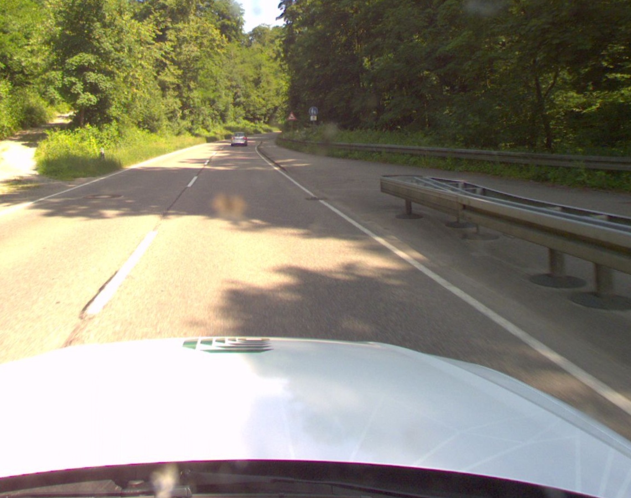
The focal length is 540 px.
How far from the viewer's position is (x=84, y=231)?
27.6 ft

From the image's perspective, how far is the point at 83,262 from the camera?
635 cm

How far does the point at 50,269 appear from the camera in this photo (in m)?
6.03

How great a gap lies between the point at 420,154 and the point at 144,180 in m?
10.7

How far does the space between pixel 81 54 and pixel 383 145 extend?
1572 centimetres

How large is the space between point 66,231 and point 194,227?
2.13 m

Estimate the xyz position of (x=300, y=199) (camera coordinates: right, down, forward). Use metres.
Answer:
(-0.42, -1.20, 13.29)

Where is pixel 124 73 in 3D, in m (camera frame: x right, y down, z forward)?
(-11.86, -10.51, 30.68)

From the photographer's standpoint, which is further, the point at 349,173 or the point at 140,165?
the point at 140,165

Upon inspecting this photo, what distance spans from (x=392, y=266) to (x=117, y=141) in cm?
2989

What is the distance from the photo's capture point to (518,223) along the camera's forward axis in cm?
609

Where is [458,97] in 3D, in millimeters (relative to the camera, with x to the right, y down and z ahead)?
(6636, -7116, 26121)

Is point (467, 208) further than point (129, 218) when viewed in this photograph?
No

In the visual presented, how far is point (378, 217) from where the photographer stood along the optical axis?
408 inches

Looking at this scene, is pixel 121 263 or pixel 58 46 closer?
pixel 121 263

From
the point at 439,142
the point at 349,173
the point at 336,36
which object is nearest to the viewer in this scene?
the point at 349,173

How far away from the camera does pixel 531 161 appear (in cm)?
1662

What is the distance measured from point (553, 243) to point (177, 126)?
60933 millimetres

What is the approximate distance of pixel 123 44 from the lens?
86.6 ft

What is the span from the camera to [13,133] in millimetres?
31744

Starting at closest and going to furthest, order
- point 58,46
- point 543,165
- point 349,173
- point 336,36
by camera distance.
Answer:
point 543,165
point 349,173
point 58,46
point 336,36

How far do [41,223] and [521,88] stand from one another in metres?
20.3

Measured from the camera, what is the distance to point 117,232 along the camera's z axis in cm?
845
